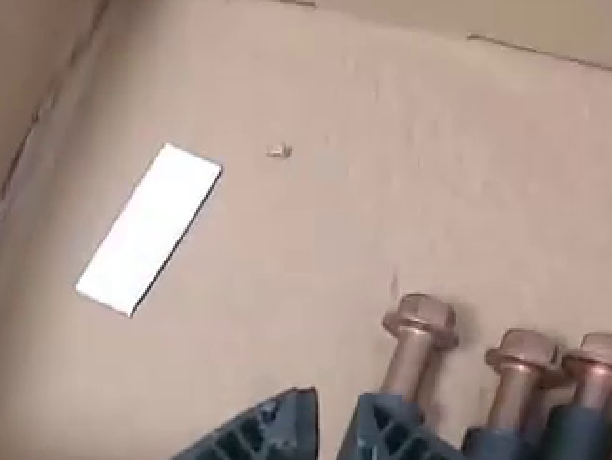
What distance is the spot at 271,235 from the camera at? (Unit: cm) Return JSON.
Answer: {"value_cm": 24.6}
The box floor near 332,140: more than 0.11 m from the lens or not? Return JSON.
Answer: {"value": true}
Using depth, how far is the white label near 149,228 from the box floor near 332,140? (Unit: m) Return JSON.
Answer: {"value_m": 0.060}
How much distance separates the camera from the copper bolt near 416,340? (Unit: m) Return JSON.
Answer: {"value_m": 0.221}
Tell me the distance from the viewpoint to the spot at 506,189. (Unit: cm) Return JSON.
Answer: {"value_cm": 25.4}
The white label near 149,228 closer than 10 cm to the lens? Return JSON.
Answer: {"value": false}
